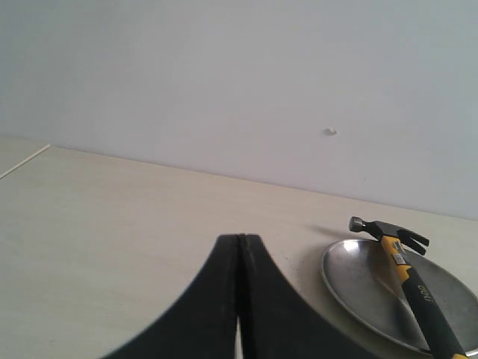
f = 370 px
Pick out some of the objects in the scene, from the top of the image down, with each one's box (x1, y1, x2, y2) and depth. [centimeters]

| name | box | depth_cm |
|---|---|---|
| hammer | [349, 217, 467, 359] | 36.1 |
| round metal pan | [322, 239, 478, 356] | 48.5 |

